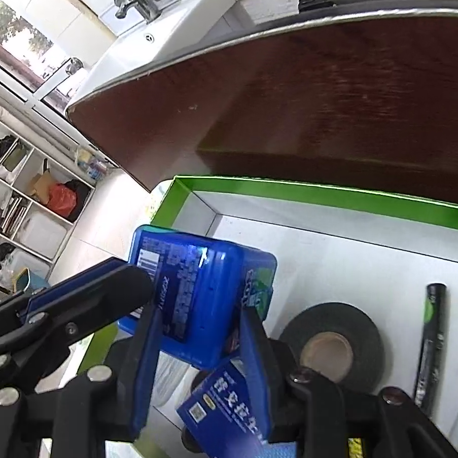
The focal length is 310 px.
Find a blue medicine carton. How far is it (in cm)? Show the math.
Pixel: (203, 277)
Edge pixels: (183, 360), (208, 237)
Span in the image = sqrt((208 - 183)^2 + (360 - 237)^2) = 126 px
True span: about 5.1 cm
Depth = focal length * true span / span in the image = 310 * 5.1 / 126 = 12.5 cm
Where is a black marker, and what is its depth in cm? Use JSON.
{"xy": [436, 291], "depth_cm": 15.2}
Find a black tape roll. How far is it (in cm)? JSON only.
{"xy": [332, 339], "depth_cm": 18.1}
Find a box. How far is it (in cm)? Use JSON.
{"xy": [366, 250], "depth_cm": 21.1}
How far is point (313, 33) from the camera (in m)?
0.102
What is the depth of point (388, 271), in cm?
19.2
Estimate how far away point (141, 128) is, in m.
0.263
